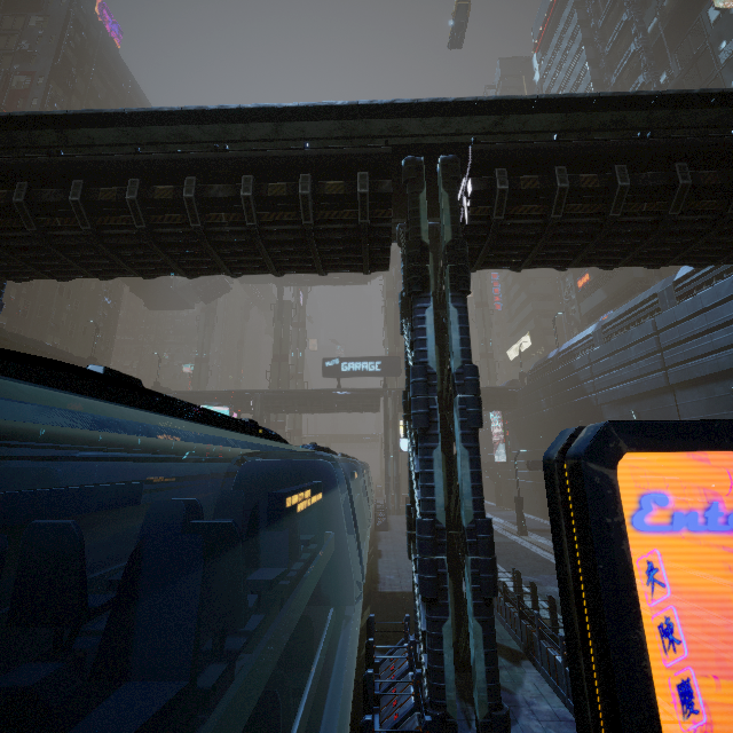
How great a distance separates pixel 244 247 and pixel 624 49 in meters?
51.4

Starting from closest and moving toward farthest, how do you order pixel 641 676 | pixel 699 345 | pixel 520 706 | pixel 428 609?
pixel 641 676
pixel 428 609
pixel 520 706
pixel 699 345

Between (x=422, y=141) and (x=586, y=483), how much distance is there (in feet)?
30.1

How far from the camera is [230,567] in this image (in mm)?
2654

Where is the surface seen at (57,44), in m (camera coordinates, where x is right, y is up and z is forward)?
(-34.29, 35.82, 40.72)

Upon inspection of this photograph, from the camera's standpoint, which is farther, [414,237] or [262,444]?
[414,237]

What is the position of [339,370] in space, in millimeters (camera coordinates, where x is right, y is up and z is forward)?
(-2628, -391, 35781)

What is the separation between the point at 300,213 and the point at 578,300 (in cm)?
4724

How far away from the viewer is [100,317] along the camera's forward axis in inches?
1827

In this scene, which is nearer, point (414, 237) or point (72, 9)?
point (414, 237)

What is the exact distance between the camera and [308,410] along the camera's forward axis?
38000mm

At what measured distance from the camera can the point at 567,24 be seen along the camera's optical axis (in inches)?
1783

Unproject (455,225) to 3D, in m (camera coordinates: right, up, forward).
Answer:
(2.07, 3.30, 8.55)

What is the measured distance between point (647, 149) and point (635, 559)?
19.2m

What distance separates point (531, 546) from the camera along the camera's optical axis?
21422 mm

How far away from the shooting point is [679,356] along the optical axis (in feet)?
56.5

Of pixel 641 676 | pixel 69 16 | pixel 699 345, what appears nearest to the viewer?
pixel 641 676

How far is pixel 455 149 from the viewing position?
894 centimetres

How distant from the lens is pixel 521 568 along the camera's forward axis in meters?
17.0

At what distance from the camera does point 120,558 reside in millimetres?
11250

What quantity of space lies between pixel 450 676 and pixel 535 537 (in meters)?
21.1

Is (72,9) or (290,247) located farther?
(72,9)

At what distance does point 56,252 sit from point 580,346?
2920cm
